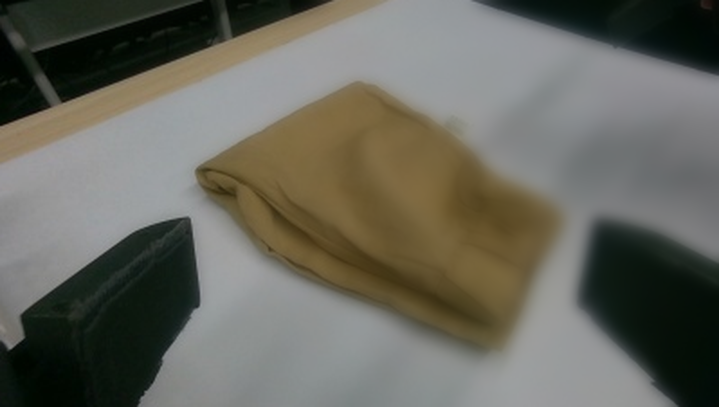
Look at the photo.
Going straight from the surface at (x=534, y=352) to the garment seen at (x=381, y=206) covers 12 centimeters.
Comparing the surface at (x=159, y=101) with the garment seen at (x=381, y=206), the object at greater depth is the surface at (x=159, y=101).
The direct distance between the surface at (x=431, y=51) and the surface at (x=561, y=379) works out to 37 centimeters.
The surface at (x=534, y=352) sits 22 centimeters from the camera.
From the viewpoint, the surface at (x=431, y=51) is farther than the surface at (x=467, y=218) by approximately 21 centimeters.
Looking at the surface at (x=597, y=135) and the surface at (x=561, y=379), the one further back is the surface at (x=597, y=135).
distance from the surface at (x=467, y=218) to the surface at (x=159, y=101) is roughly 31 centimeters
